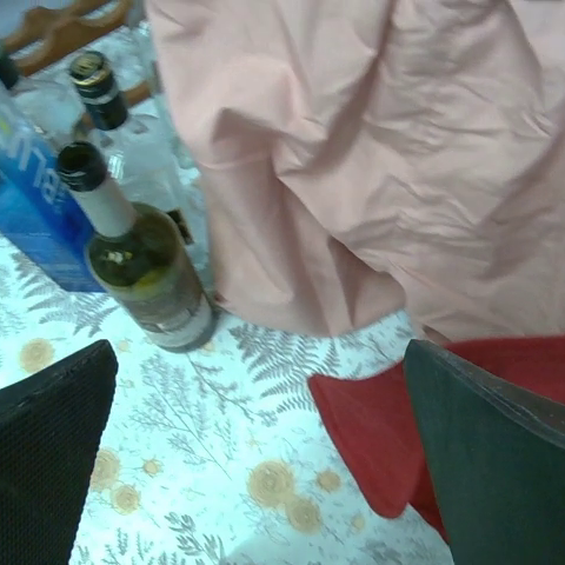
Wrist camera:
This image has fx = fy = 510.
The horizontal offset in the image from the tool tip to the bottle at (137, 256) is 9 cm to the left.
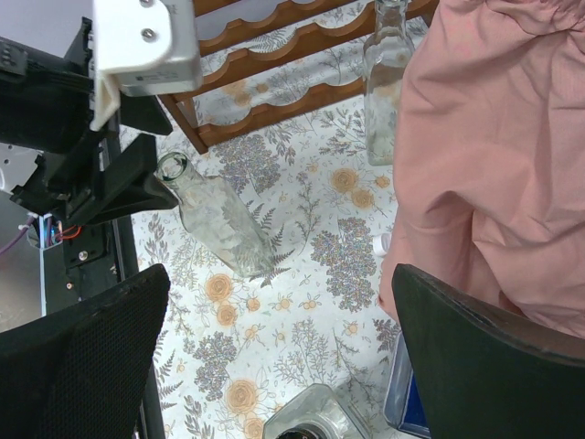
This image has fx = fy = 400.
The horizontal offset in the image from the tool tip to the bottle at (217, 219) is 7 cm to the left.
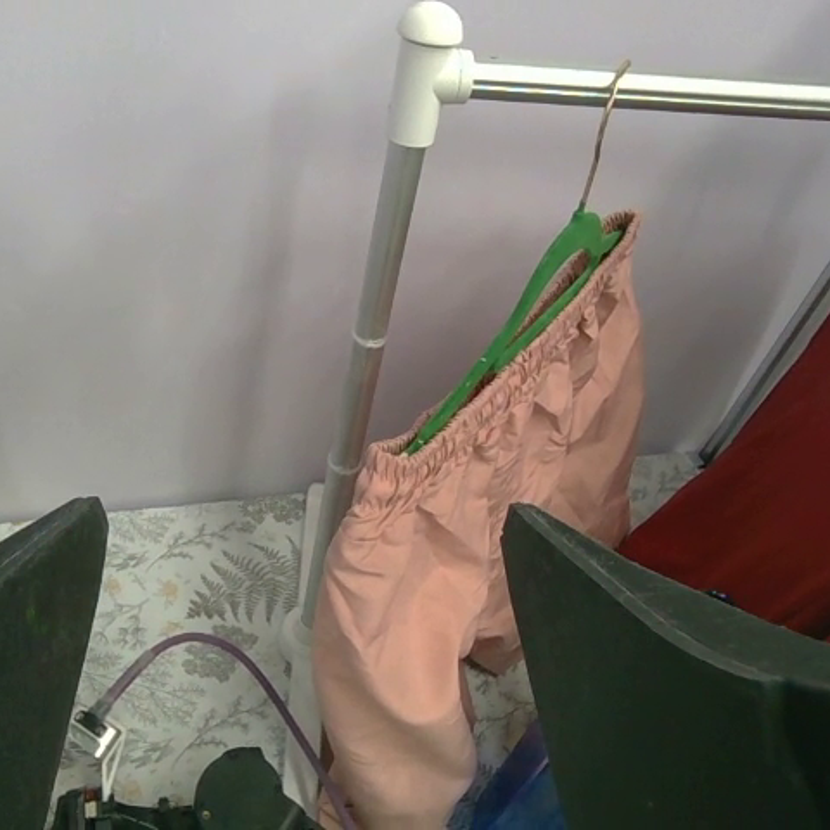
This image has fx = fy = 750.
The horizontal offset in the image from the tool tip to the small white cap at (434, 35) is 6 cm to the right.
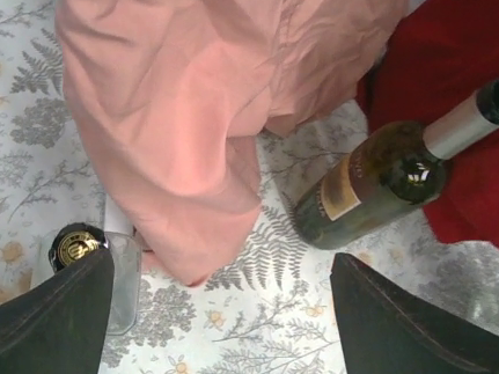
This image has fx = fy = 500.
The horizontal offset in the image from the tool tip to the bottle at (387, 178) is 12 cm to the right.
